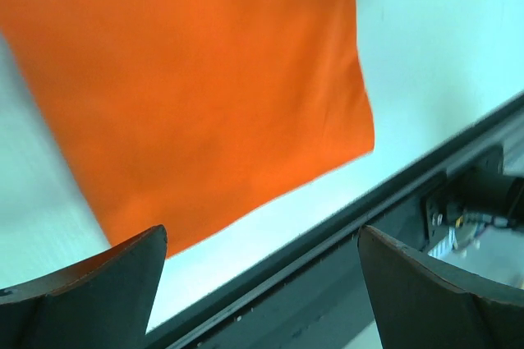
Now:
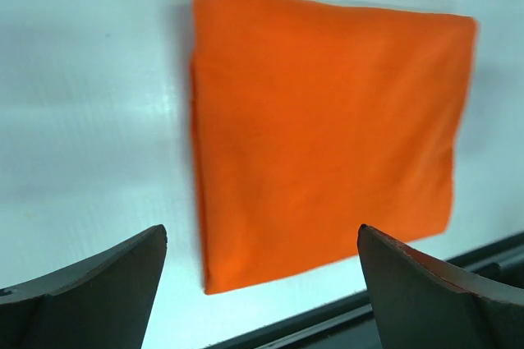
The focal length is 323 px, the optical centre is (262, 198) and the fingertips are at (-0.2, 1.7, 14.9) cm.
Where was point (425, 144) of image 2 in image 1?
[322, 58]
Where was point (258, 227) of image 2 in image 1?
[152, 190]
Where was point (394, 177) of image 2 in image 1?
[295, 102]
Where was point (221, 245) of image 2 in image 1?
[116, 216]
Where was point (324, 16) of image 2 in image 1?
out of view
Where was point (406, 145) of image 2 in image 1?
[300, 63]
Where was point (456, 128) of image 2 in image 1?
[355, 33]
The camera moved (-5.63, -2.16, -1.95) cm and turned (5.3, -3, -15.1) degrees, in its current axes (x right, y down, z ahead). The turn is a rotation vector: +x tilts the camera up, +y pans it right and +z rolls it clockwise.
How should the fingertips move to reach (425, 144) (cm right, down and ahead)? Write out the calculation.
Same point in image 1: (322, 58)
Lens distortion: small
With the camera's turn undone = (322, 58) rotated by (-5.3, 3, 15.1) degrees = (367, 112)
Parallax in x = 367 − 425 = -58 px
Pixels from centre = 367 − 262 = 105 px
Depth = (focal length × move right − pixels from centre × move ahead) / parallax = (323 × (-5.63) − 105 × (-1.95)) / (-58) = (-1818.49 − (-204.75)) / (-58) = -1613.74 / (-58) = 27.8 cm
Right of the camera ≈ 14.2 cm
Down from the camera ≈ -4.7 cm
Offset = (right, down, depth) − fingertips = (14.2, -4.7, 27.8) − (-0.2, 1.7, 14.9) = (14.4, -6.4, 12.9) cm
If I closed now, would that point be between the fingertips? no
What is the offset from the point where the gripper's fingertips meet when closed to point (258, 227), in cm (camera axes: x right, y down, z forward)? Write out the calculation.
Same point in image 1: (152, 190)
Lens distortion: small
With the camera's turn undone = (152, 190) rotated by (-5.3, 3, 15.1) degrees = (172, 194)
Parallax in x = 172 − 258 = -86 px
Pixels from centre = 172 − 262 = -90 px
Depth = (focal length × move right − pixels from centre × move ahead) / parallax = (323 × (-5.63) − (-90) × (-1.95)) / (-86) = (-1818.49 − 175.5) / (-86) = -1993.99 / (-86) = 23.2 cm
Right of the camera = (x − centre x) × depth / focal length = (258 − 262) × 23.2 / 323 = -0.3 cm
Down from the camera = (y − centre y) × depth / focal length = (227 − 198) × 23.2 / 323 = 2.1 cm
Offset = (right, down, depth) − fingertips = (-0.3, 2.1, 23.2) − (-0.2, 1.7, 14.9) = (-0.1, 0.4, 8.3) cm
If I closed now, would that point be between the fingertips? no
